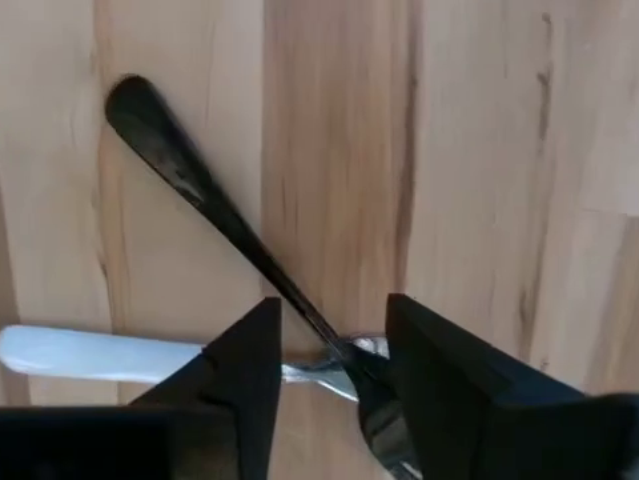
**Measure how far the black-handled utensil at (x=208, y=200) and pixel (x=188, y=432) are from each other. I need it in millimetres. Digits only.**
93

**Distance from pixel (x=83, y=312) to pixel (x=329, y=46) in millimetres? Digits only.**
115

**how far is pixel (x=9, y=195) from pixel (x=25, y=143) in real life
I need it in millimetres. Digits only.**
19

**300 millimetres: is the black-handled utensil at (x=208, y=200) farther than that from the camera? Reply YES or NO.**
NO

